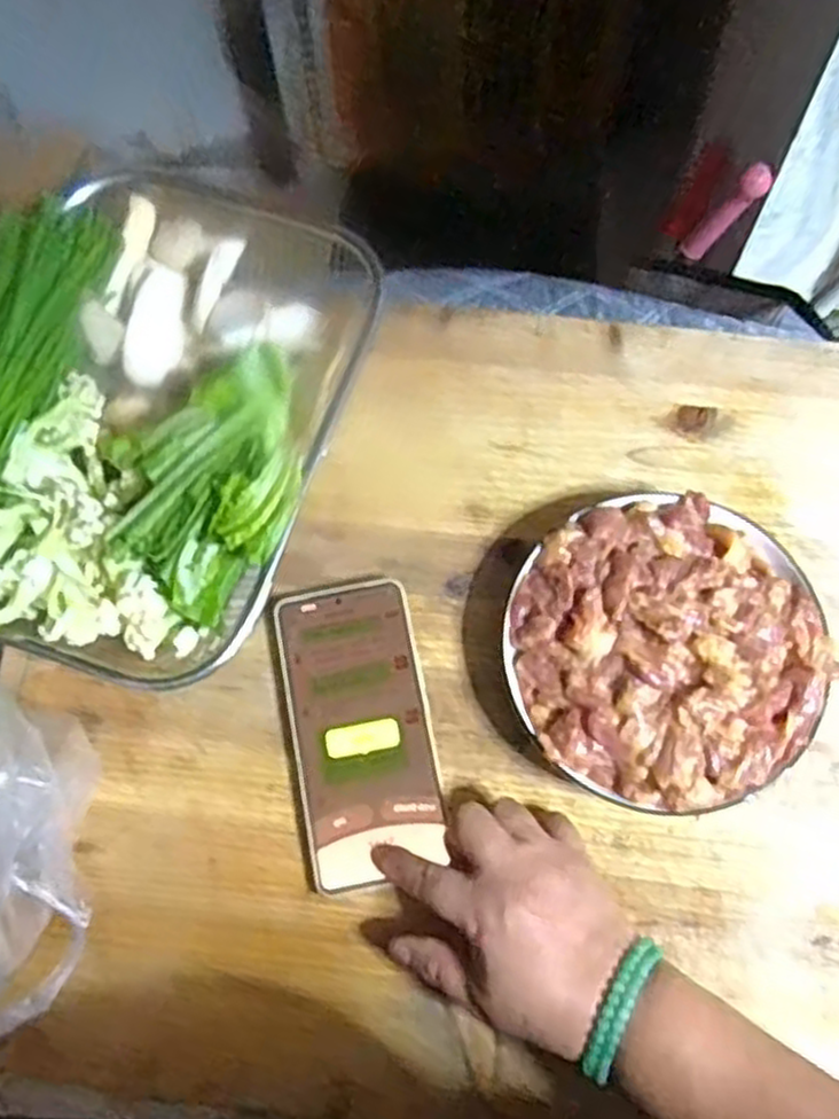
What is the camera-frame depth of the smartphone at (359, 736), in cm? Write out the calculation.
Opposite edges: (329, 585), (381, 884)
Physical span across the view ≈ 17.0 cm
Span in pixels = √((381 - 329)² + (884 - 585)²) = 303 px
Focal length ≈ 870 px
Depth = focal length × physical span / span in pixels = 870 × 17.0 / 303 = 48.8 cm
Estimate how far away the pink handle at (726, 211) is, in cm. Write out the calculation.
Opposite edges: (770, 166), (687, 259)
Physical span across the view ≈ 10.1 cm
Span in pixels = √((770 - 687)² + (259 - 166)²) = 125 px
Depth = focal length × physical span / span in pixels = 870 × 10.1 / 125 = 70.3 cm
